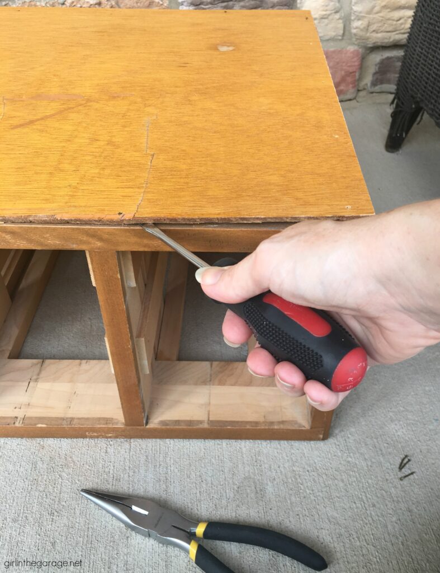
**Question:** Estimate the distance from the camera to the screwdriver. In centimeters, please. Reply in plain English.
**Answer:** 57.0 centimetres.

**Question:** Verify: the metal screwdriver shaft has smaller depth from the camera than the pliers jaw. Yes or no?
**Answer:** Yes.

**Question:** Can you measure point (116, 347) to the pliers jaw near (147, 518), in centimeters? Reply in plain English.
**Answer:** It comes to 15.1 centimetres.

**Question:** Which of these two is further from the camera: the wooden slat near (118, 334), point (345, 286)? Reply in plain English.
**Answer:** The wooden slat near (118, 334) lies farther out.

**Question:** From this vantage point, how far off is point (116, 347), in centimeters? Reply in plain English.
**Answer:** The camera is 69.2 centimetres from point (116, 347).

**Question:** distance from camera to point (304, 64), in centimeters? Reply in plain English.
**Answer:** Looks like 76.5 centimetres.

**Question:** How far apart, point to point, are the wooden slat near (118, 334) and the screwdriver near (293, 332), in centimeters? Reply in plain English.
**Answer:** approx 17.8 centimetres

